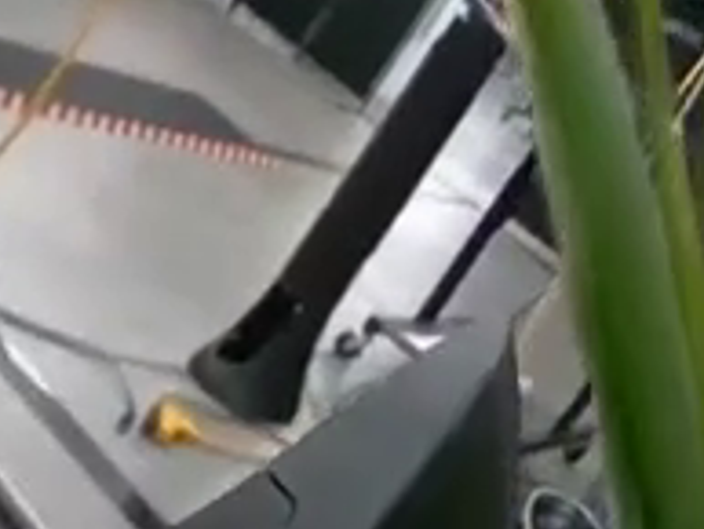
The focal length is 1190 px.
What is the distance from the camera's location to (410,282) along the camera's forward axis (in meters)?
3.665

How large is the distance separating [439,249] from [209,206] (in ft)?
2.327

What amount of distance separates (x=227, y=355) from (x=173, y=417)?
0.267m

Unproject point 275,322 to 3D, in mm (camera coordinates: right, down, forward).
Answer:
(-155, 126, 2749)

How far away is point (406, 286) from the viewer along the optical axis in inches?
143.54

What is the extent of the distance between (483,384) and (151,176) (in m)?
3.663

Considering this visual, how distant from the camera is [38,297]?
2.692 metres

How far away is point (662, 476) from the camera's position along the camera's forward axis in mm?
74

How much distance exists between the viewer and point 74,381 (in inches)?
97.90

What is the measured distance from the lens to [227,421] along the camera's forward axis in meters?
2.660

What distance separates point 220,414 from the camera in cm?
267.2

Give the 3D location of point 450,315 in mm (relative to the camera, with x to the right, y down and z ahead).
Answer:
(303, 151, 3563)

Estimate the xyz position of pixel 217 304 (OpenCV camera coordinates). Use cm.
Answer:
(-31.9, 9.6, 313.6)

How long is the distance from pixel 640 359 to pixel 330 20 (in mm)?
5597

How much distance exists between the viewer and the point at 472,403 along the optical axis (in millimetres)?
89

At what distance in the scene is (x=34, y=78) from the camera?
375.9 cm

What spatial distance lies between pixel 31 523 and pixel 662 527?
366mm
